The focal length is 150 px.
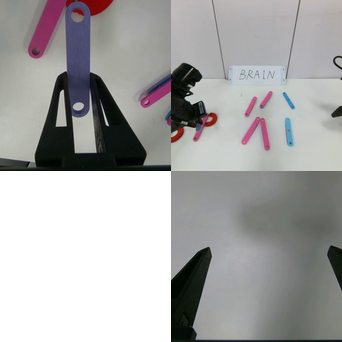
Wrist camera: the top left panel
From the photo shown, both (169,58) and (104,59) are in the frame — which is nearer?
(104,59)

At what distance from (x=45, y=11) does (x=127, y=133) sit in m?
0.14

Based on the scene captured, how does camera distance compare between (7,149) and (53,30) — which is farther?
(7,149)

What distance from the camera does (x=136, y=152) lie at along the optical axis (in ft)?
0.23

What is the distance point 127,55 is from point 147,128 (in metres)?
0.16

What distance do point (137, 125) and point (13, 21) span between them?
260mm

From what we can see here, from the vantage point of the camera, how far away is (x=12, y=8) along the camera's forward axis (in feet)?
0.49

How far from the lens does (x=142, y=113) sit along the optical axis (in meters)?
0.28

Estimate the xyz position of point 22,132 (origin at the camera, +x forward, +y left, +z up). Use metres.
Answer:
(0.223, 0.096, -0.072)

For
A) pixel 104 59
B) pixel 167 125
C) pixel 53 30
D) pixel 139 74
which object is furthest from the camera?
pixel 167 125

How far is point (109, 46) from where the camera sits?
204 millimetres

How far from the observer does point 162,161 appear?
1.229 ft

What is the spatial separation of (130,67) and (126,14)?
0.07 metres

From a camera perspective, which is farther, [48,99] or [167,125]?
[167,125]

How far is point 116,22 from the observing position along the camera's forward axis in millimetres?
192

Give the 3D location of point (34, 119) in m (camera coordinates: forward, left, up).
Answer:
(0.219, 0.075, -0.051)

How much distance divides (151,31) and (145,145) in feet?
0.74

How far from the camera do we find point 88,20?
0.11 meters

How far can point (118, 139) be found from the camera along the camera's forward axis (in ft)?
0.24

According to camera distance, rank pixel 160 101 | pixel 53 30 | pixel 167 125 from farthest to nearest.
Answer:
1. pixel 167 125
2. pixel 160 101
3. pixel 53 30

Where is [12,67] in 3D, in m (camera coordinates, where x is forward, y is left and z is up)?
(0.177, 0.088, 0.021)

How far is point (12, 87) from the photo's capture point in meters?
0.19

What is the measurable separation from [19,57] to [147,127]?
0.843ft
